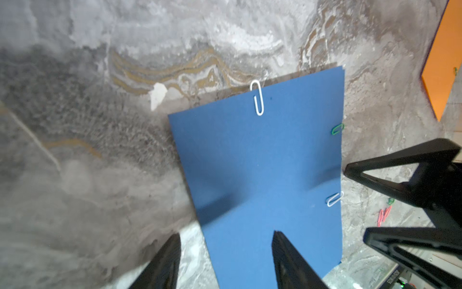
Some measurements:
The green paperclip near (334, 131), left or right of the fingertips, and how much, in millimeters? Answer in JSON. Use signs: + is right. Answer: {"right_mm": 100}
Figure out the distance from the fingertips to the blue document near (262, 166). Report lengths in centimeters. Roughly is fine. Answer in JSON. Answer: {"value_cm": 5}
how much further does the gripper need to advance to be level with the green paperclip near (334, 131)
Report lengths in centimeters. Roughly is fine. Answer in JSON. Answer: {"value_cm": 8}
